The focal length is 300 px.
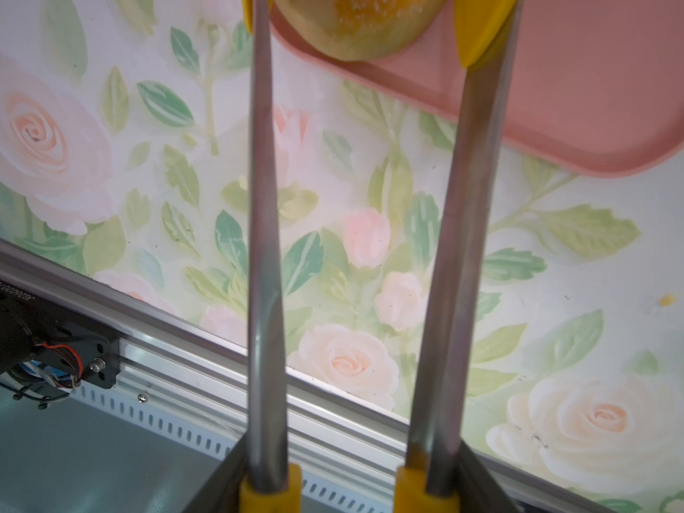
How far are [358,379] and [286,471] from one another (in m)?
0.189

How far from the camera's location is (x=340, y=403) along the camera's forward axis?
10.23 inches

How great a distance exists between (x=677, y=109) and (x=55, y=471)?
654mm

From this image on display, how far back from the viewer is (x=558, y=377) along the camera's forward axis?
0.208m

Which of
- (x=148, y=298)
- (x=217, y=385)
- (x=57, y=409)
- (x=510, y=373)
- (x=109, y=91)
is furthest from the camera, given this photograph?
(x=57, y=409)

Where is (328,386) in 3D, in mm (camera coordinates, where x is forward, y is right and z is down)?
(254, -11, 105)

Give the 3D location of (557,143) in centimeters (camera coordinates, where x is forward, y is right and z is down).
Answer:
(15.3, 11.1, -5.4)

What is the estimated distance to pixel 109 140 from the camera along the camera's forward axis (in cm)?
20.0

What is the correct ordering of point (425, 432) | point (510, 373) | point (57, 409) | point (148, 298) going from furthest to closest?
point (57, 409)
point (148, 298)
point (510, 373)
point (425, 432)

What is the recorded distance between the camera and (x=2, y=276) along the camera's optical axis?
26.0 centimetres

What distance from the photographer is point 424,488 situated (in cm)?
6.5

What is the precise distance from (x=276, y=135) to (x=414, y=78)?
0.265 feet

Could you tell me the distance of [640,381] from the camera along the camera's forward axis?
0.650 ft

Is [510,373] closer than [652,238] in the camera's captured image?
No

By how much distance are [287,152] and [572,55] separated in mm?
149

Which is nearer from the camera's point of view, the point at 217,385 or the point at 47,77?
the point at 47,77

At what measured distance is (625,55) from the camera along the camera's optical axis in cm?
13.5

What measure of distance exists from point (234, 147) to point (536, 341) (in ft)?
0.760

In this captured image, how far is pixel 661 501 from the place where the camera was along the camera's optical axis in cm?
23.4

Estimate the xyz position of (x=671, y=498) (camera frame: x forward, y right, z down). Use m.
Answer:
(0.232, 0.270, 0.185)

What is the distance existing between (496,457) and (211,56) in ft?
1.125

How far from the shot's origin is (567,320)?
19.1 centimetres
